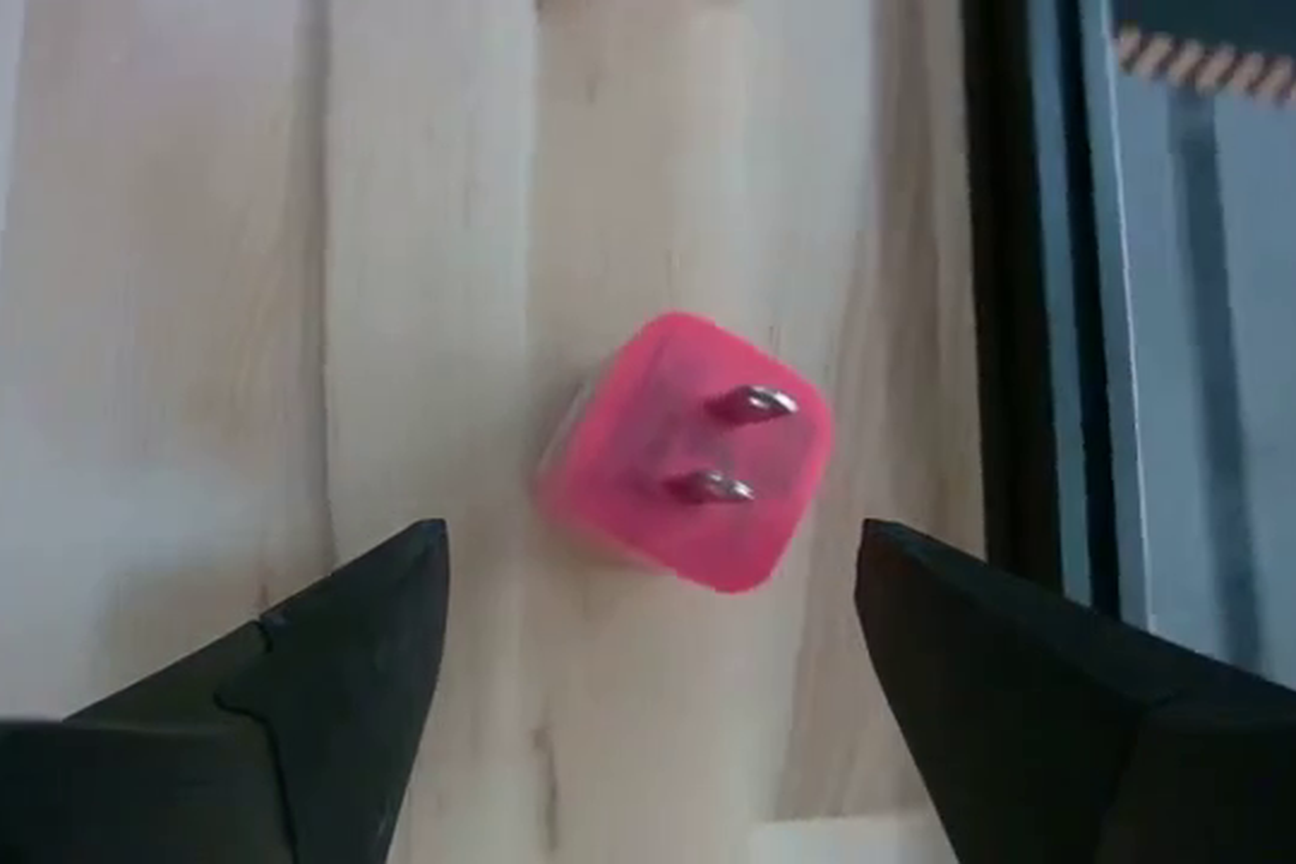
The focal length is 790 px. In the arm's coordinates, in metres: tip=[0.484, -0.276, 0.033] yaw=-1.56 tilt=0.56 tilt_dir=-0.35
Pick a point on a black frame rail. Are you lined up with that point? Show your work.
Black frame rail: pixel (1021, 286)
Going straight down, the gripper lands at: (673, 558)
Offset right in the image ≈ 0.083 m
Offset up in the image ≈ 0.053 m
Image right, in the arm's axes = (cos(yaw), sin(yaw)) = (cos(-1.56), sin(-1.56)) = (0.011, -1.000)
Image up, in the arm's axes = (-sin(yaw), cos(yaw)) = (1.000, 0.011)
Move = offset right * image right + offset up * image up = 0.083 * (0.011, -1.000) + 0.053 * (1.000, 0.011) = (0.054, -0.082) m
Target = tip + move = (0.484, -0.276) + (0.054, -0.082) = (0.538, -0.358) m
Distance to move = sqrt(0.054^2 + (-0.082)^2) = 0.098 m
Lined up (within 0.02 m)? 0.098 >= 0.02, so no
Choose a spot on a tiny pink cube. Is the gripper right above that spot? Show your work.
Tiny pink cube: pixel (678, 457)
Going straight down, the gripper lands at: (673, 558)
Offset right in the image ≈ 0.000 m
Offset up in the image ≈ 0.014 m
Image right, in the arm's axes = (cos(yaw), sin(yaw)) = (cos(-1.56), sin(-1.56)) = (0.011, -1.000)
Image up, in the arm's axes = (-sin(yaw), cos(yaw)) = (1.000, 0.011)
Move = offset right * image right + offset up * image up = 0.000 * (0.011, -1.000) + 0.014 * (1.000, 0.011) = (0.014, 0.000) m
Target = tip + move = (0.484, -0.276) + (0.014, 0.000) = (0.498, -0.276) m
Distance to move = sqrt(0.014^2 + 0.000^2) = 0.014 m
Lined up (within 0.02 m)? 0.014 < 0.02, so yes
